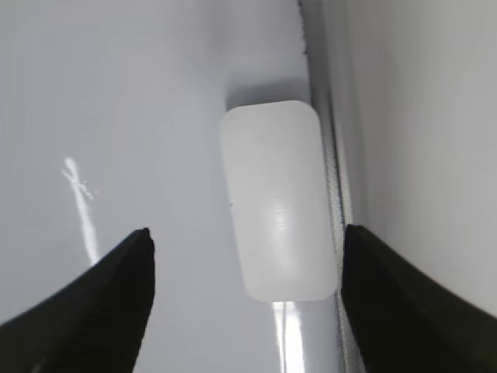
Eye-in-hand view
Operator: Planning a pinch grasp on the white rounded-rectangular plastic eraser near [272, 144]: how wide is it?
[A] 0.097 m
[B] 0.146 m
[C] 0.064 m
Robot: [C] 0.064 m
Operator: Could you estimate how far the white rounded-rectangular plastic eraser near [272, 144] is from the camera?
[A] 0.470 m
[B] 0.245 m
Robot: [B] 0.245 m
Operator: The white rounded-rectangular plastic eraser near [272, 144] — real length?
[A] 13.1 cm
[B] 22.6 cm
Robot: [A] 13.1 cm
